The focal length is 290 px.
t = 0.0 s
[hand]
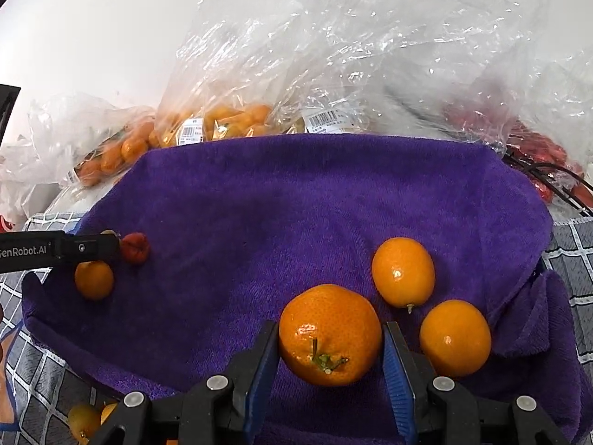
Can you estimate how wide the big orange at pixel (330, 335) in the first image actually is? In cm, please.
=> Maybe 4 cm.
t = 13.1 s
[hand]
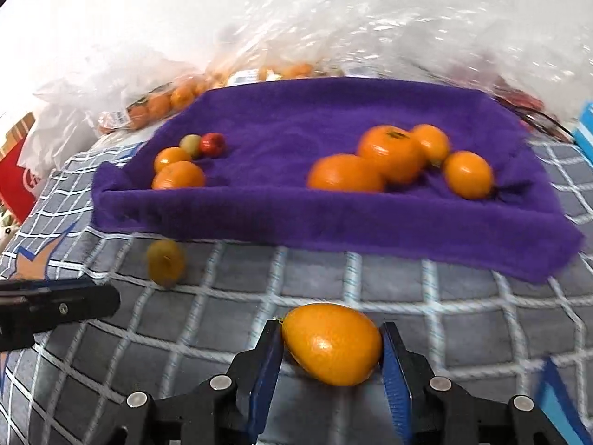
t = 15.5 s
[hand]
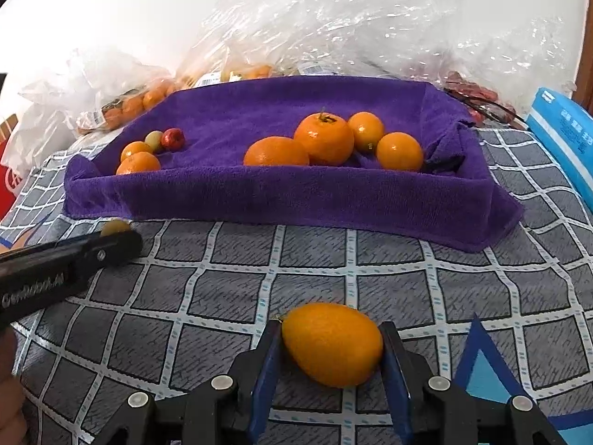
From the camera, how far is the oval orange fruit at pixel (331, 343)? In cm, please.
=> Looks like 10 cm.
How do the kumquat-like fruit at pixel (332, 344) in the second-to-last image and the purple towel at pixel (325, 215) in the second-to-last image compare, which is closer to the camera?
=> The kumquat-like fruit sits closer.
